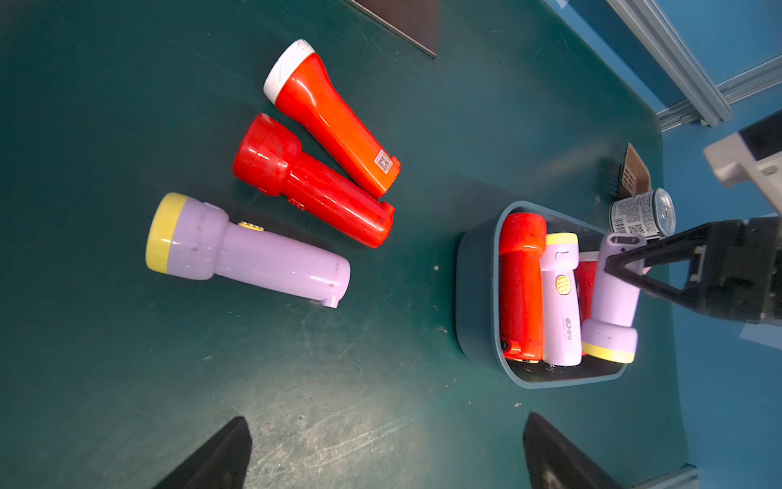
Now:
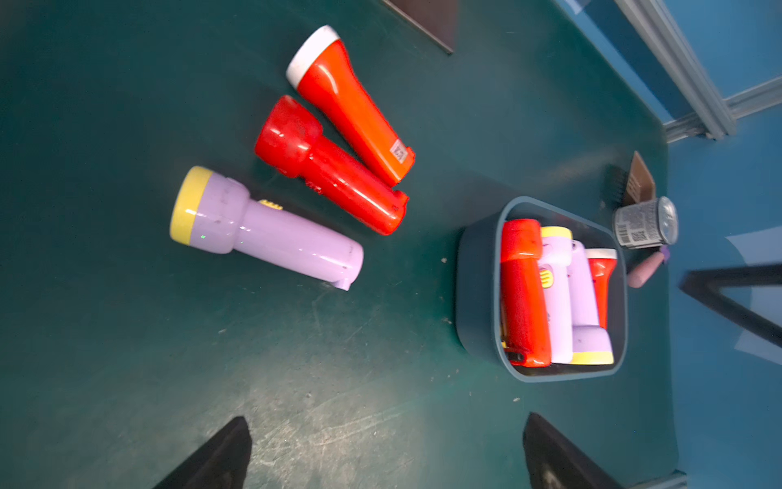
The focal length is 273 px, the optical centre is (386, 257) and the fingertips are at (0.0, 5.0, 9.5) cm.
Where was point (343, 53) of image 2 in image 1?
[320, 65]
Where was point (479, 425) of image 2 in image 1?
[481, 434]
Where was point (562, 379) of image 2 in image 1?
[565, 385]
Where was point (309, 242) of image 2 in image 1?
[294, 262]
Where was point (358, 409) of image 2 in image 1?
[353, 427]
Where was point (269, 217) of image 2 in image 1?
[249, 239]
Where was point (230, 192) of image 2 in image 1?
[206, 218]
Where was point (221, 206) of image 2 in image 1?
[198, 233]
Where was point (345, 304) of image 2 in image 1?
[336, 320]
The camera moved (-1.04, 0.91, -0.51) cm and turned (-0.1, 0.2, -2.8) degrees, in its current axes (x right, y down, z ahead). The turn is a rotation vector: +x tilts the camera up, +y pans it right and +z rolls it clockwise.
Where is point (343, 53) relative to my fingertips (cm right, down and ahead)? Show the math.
Same point in image 1: (320, 65)
Lens distortion: small
With the camera's turn undone = (320, 65) rotated by (0.1, -0.2, 2.8) degrees = (328, 61)
Shift in x = 328 - 343 = -15 px
Pixels from centre = 328 - 386 = -58 px
Depth = (focal length × move right - pixels from centre × move ahead) / shift = (273 × (-1.04) - (-58) × (-0.51)) / (-15) = (-283.92 - 29.58) / (-15) = -313.5 / (-15) = 20.9 cm
Right of the camera ≈ -3.3 cm
Down from the camera ≈ -14.7 cm
Offset = (right, down, depth) - fingertips = (-3.3, -14.7, 20.9) - (0.0, 5.0, 9.5) = (-3.3, -19.7, 11.4) cm
Between the fingers? no
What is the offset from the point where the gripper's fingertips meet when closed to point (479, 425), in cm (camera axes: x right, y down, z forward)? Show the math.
Same point in image 1: (481, 434)
Lens distortion: small, but non-square pixels can throw off triangulation
Depth ≈ 29.8 cm
Right of the camera ≈ 10.2 cm
Down from the camera ≈ 17.1 cm
Offset = (right, down, depth) - fingertips = (10.2, 17.1, 29.8) - (0.0, 5.0, 9.5) = (10.2, 12.1, 20.3) cm
Between the fingers? no
